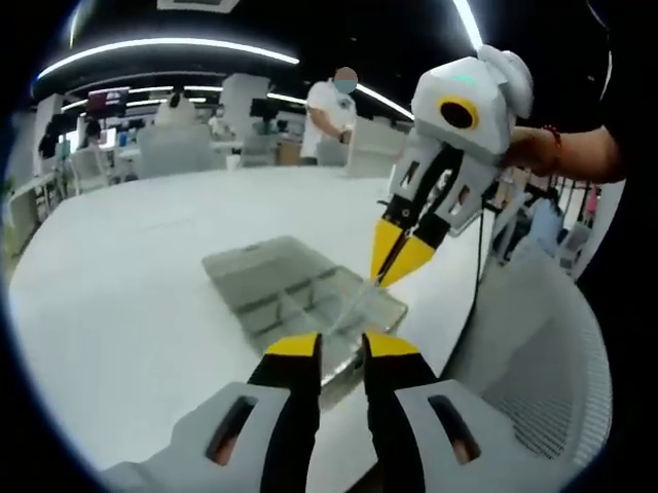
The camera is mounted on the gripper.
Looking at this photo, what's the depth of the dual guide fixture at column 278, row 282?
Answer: 26.8cm
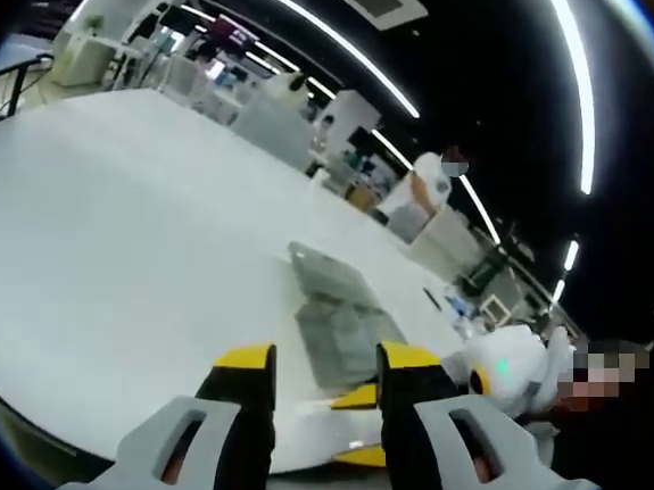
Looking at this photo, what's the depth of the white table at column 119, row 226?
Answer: 20.4cm
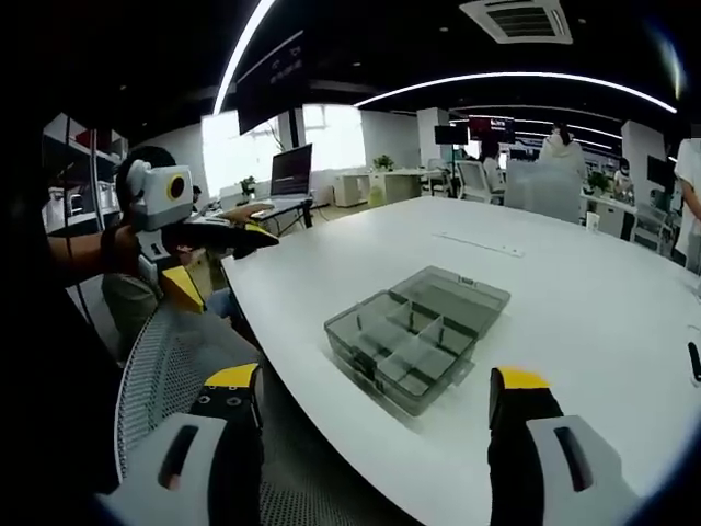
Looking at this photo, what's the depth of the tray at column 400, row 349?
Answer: 23.4cm
